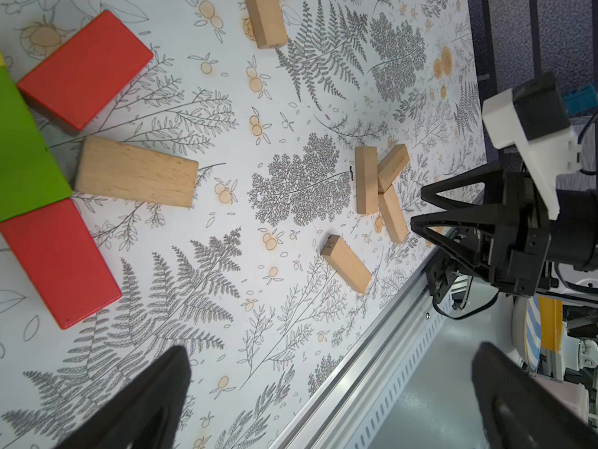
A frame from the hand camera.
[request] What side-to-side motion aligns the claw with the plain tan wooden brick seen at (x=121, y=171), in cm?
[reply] 11.5 left
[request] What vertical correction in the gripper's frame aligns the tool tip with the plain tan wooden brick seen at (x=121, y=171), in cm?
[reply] 2.4 up
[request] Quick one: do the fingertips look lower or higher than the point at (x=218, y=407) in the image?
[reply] higher
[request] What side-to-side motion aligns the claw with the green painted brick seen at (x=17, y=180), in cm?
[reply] 14.4 left
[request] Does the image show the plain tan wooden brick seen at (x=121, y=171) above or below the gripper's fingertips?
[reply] above
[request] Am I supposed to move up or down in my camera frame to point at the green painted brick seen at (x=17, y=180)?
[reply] up
